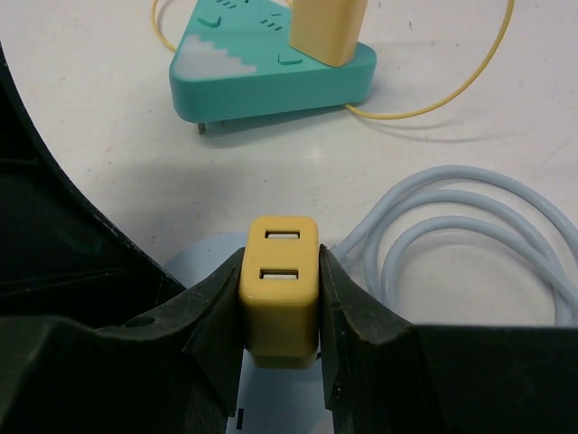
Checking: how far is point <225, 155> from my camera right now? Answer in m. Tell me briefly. Close to 0.227 metres.
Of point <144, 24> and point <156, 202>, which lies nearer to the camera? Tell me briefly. Should be point <156, 202>.
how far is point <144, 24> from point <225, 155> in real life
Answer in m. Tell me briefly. About 0.150 metres.
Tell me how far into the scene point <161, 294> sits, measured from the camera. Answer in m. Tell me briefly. Somewhere near 0.147 metres.
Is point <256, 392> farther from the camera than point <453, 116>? Nope.
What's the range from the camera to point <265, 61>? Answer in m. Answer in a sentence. That's 0.215 metres.
